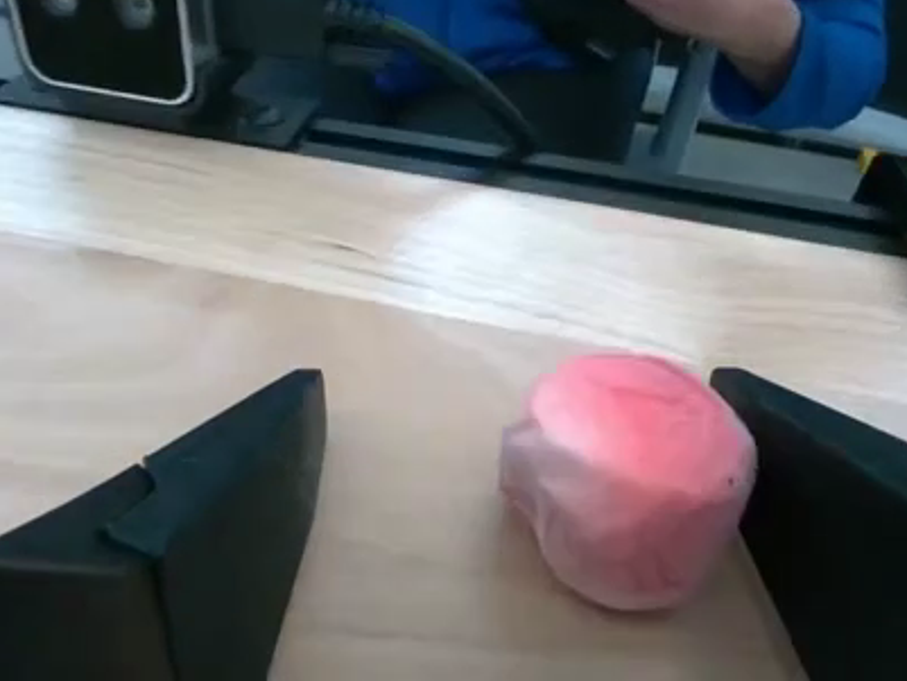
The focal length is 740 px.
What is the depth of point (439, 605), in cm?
9.2
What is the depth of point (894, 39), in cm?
177.0
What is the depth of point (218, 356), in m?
0.122
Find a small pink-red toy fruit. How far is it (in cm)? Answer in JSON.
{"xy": [632, 478], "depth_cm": 7.9}
